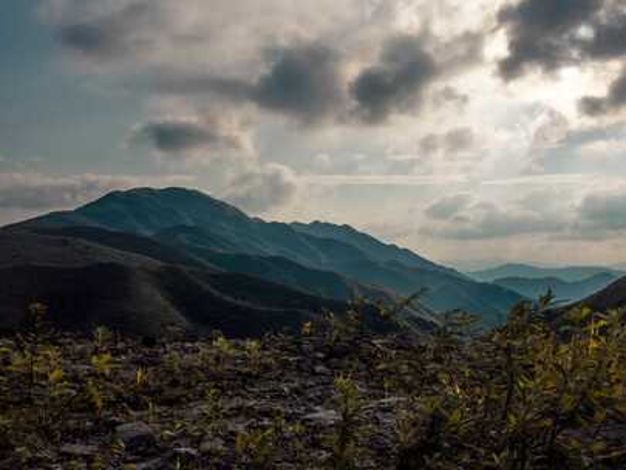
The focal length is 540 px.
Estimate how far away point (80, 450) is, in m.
5.273
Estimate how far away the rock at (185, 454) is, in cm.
489.5
